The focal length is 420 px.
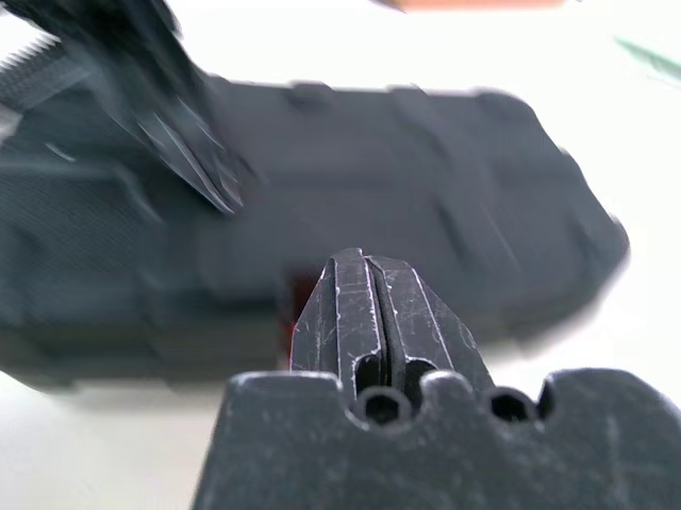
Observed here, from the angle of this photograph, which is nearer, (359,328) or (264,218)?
(359,328)

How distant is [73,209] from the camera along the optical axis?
11.5 cm

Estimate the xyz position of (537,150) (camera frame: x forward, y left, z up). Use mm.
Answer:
(173, -84, 43)

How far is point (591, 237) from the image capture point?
0.477 ft

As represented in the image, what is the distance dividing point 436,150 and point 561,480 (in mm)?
147

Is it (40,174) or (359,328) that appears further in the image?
(40,174)

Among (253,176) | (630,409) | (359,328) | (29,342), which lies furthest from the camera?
(253,176)

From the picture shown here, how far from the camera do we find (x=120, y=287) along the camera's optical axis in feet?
0.35

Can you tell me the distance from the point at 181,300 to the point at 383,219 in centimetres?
6.7

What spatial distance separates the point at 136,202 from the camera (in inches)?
4.70

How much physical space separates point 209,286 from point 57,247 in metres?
0.04

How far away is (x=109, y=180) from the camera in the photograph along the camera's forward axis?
12.0cm

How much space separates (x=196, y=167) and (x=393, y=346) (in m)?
0.09

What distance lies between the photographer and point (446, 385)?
43 millimetres

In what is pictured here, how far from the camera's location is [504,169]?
163mm

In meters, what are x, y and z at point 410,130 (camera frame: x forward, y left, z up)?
(0.171, -0.030, 0.051)

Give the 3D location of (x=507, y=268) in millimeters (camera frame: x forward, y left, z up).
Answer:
(130, -53, -5)

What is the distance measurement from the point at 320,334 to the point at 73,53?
0.11 metres

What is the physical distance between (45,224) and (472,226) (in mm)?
127

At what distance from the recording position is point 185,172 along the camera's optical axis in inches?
4.82

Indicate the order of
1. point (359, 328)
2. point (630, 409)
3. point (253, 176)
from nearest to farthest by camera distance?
point (630, 409) < point (359, 328) < point (253, 176)

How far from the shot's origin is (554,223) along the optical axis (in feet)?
0.48

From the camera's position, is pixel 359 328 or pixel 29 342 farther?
pixel 29 342
